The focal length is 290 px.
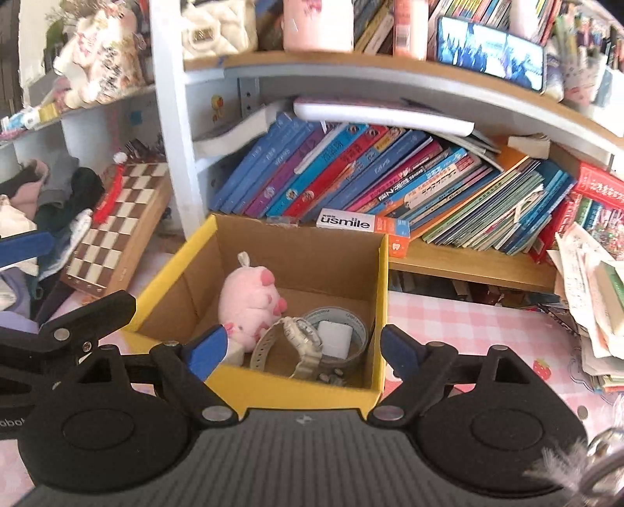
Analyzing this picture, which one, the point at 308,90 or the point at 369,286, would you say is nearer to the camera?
the point at 369,286

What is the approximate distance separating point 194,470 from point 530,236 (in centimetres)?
57.4

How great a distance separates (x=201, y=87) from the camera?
42.2 centimetres

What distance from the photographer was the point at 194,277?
35.9 cm

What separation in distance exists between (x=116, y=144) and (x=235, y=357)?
732mm

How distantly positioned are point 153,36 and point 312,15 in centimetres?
22.8

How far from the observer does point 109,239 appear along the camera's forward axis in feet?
1.353

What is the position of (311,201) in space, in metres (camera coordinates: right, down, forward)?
(0.016, -0.098, 0.485)

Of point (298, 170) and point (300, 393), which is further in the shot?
point (298, 170)

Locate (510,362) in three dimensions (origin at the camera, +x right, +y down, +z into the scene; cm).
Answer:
(6.9, 3.4, 7.3)

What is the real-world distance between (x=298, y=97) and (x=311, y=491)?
0.522 m

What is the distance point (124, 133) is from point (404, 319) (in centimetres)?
86.4

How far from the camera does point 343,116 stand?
28.0 centimetres

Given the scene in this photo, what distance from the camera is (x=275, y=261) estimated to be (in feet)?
1.351

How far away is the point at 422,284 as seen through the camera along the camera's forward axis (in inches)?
18.59

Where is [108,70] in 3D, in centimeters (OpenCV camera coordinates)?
(-30.9, -30.3, 31.4)

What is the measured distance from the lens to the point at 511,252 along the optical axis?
0.438m

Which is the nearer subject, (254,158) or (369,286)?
(369,286)

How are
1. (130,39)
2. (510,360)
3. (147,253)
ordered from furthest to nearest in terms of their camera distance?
(147,253) → (130,39) → (510,360)

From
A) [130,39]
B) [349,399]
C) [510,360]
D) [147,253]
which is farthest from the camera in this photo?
[147,253]

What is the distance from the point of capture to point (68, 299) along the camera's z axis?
1.342ft

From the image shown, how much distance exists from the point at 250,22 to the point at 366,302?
1.425ft

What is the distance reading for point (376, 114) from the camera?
0.908ft
